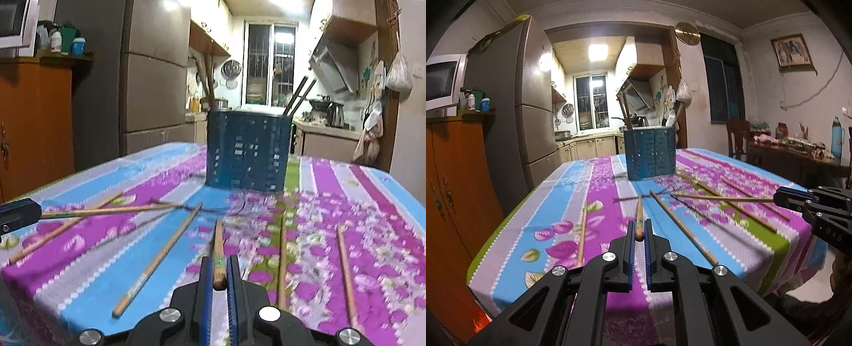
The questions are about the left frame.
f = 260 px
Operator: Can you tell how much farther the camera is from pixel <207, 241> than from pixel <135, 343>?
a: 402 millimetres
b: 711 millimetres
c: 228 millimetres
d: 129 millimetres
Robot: c
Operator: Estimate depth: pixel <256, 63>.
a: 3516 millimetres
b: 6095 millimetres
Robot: a
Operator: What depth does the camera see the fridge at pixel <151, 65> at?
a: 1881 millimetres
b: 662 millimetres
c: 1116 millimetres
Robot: c
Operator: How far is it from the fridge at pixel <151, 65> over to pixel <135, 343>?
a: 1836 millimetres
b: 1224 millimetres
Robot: b
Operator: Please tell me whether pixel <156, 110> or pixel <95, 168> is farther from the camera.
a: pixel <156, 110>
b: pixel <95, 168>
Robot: a
